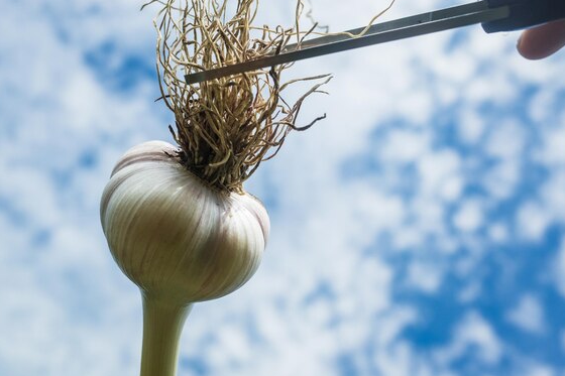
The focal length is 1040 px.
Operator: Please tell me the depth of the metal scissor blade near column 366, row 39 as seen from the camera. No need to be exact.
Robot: 31 cm
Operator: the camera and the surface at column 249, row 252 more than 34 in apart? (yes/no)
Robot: no
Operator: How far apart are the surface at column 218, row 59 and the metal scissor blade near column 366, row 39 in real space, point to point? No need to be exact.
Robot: 7 cm
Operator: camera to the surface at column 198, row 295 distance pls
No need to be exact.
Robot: 35 cm
